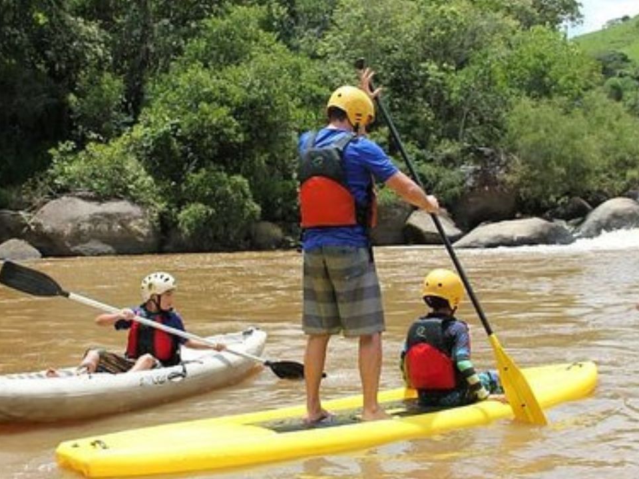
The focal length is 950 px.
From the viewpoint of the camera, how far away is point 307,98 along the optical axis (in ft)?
78.4

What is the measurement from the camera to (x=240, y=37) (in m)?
23.7

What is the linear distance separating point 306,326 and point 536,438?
3.92ft

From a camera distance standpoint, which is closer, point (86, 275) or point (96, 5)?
point (86, 275)

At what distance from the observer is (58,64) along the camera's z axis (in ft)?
76.8

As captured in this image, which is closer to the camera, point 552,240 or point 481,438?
point 481,438

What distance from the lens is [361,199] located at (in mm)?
4372

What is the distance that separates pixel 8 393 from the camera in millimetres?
4721

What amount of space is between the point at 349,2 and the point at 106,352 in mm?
24358

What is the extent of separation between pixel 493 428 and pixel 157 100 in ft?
60.3

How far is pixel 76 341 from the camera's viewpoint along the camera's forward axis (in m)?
7.99

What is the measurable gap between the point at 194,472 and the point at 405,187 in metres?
1.54

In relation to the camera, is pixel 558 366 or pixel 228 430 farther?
pixel 558 366

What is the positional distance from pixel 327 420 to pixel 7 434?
1.63 m

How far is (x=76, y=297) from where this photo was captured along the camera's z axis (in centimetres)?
547

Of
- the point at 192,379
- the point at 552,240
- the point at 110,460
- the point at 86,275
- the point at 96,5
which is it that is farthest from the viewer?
the point at 96,5

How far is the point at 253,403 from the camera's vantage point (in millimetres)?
5513

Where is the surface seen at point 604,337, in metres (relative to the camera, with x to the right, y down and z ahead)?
(2.29, 0.79, 7.61)

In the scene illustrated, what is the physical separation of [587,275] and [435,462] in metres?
9.95

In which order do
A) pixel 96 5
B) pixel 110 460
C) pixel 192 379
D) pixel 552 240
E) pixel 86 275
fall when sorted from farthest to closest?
pixel 96 5 → pixel 552 240 → pixel 86 275 → pixel 192 379 → pixel 110 460

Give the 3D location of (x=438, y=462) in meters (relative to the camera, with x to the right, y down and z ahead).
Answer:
(0.50, 0.94, 4.01)

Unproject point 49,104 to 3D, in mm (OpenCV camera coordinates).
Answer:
(-6572, -3283, 23315)

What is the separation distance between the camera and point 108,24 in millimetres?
25185
